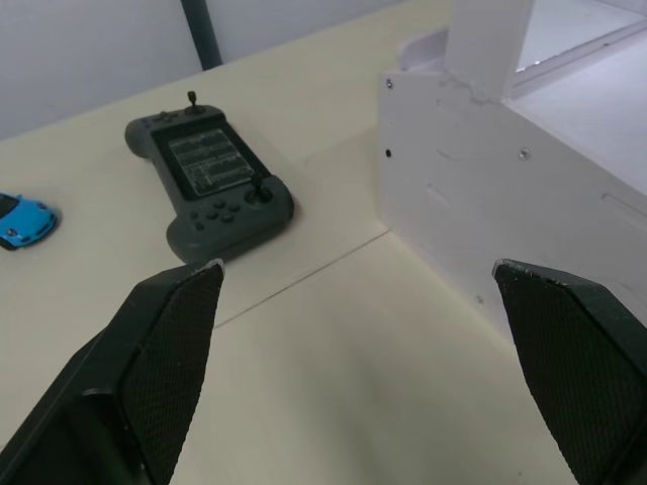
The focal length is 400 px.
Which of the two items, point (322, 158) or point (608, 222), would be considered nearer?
point (608, 222)

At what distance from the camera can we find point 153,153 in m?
0.336

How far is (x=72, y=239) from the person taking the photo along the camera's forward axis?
33.1 cm

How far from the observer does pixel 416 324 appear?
0.797ft

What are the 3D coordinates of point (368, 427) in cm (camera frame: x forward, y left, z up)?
(20.4, -2.4, -9.7)

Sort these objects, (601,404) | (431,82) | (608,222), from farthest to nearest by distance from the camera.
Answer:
(431,82), (608,222), (601,404)

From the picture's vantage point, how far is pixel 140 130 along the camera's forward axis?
13.94 inches

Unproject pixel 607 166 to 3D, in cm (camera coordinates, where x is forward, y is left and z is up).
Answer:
(13.5, -9.8, 2.5)

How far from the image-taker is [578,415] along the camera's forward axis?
0.068m

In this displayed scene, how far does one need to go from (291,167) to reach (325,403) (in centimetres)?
21.4

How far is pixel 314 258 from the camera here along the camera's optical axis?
0.287 metres

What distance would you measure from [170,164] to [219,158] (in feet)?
0.131

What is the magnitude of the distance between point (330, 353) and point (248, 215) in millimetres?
110

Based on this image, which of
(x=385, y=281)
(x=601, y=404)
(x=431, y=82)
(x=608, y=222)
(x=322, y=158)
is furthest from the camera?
(x=322, y=158)

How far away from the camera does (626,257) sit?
0.142 metres

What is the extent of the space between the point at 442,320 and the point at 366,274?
0.058 m

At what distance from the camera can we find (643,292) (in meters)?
0.142

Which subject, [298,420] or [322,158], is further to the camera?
[322,158]

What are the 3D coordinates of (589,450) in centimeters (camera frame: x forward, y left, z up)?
(6.5, -4.5, -3.5)

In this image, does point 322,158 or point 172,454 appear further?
point 322,158

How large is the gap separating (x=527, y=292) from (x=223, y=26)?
0.674 meters

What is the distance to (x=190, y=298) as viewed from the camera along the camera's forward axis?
79 millimetres
